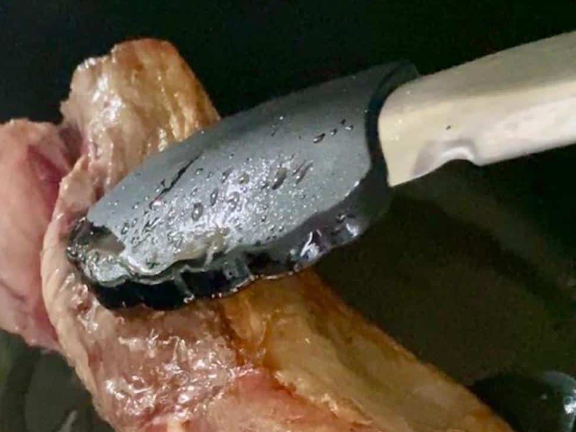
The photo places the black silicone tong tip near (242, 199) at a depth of 14.4 inches.
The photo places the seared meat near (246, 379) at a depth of 15.4 inches.
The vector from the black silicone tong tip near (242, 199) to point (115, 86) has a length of 3.6 inches.
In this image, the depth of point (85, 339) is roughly 16.7 inches.
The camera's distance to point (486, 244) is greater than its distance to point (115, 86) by 2.7 inches.
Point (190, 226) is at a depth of 14.8 inches.
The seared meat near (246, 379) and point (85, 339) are 2.1 inches apart.
